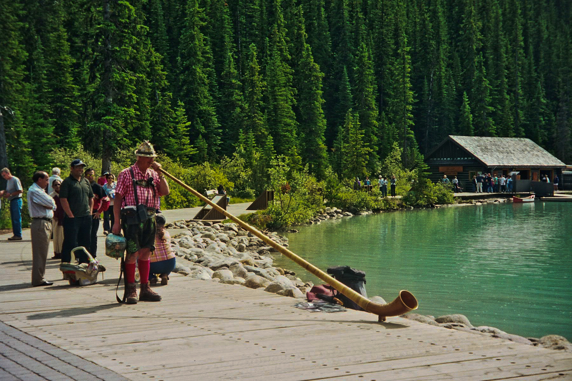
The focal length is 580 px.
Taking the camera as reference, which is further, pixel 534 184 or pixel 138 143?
pixel 534 184

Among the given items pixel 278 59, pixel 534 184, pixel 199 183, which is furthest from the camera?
pixel 278 59

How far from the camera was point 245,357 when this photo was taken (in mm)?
5070

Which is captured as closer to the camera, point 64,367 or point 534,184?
point 64,367

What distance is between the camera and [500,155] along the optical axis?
59812 millimetres

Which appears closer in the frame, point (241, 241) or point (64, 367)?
point (64, 367)

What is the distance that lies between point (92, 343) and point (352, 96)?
74926mm

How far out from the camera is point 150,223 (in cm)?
755

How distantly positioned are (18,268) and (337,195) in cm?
3061

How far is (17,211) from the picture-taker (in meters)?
15.9

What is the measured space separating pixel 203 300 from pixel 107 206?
4105 mm

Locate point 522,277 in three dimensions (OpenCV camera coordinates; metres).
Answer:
(6.70, 2.48, 16.55)

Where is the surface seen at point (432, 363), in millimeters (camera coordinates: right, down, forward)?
(1194, 1416, 4758)

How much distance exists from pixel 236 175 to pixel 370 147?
1102 inches

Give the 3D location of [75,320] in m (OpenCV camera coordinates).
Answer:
(-2.39, 1.48, 6.63)

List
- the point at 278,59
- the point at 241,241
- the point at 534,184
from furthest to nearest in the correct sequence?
the point at 278,59
the point at 534,184
the point at 241,241

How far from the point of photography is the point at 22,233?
1862 centimetres

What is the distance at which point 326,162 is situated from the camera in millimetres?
65438

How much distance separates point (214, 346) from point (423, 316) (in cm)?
567

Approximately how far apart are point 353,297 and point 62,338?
10.3 ft

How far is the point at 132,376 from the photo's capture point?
4.55 metres

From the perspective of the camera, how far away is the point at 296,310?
7.23 metres

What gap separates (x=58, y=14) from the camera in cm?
6003
